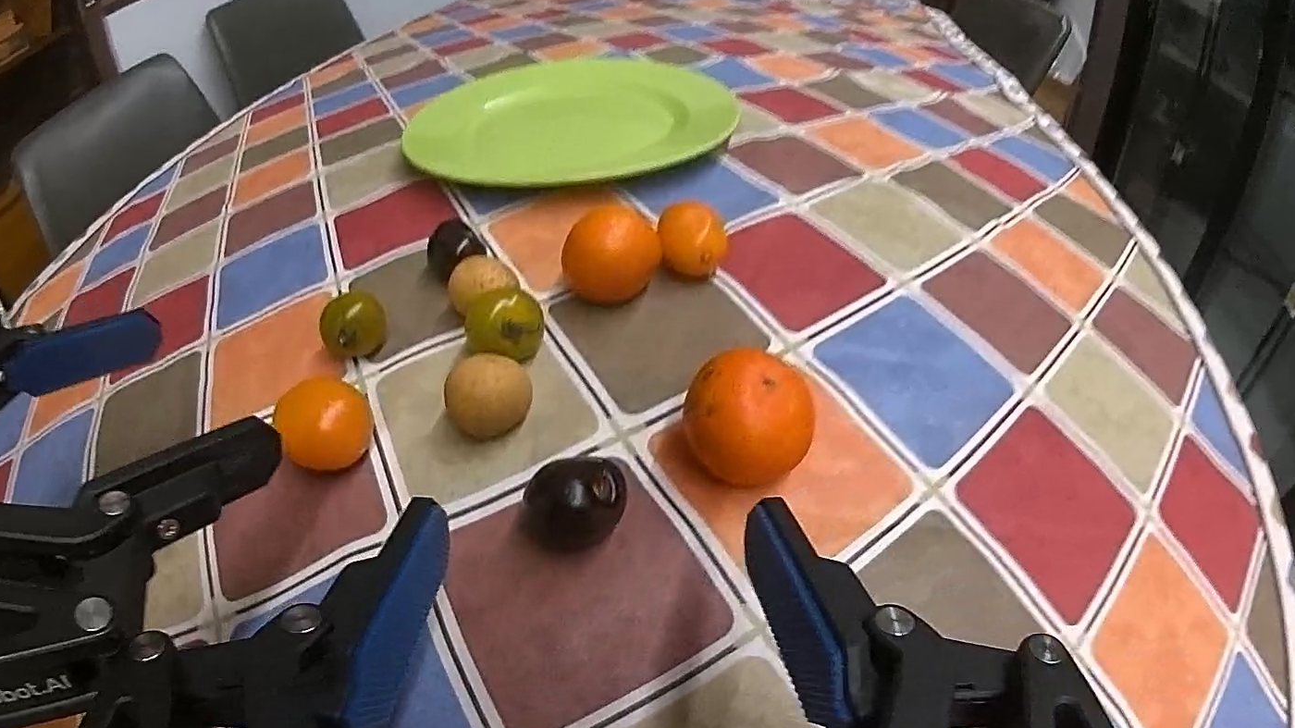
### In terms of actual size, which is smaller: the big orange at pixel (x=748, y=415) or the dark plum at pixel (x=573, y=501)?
the dark plum

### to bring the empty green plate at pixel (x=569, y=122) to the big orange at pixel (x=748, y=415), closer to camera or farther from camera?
closer

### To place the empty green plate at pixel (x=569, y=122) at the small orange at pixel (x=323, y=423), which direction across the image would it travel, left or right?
left

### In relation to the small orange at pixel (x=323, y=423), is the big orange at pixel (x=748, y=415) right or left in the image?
right

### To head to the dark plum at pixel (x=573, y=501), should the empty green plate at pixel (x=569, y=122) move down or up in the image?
down

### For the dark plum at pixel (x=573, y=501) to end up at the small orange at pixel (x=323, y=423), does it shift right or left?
left

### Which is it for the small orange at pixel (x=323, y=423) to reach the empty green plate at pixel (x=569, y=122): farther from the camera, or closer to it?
farther

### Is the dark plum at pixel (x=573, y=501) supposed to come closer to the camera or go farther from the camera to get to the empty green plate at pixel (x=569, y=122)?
farther

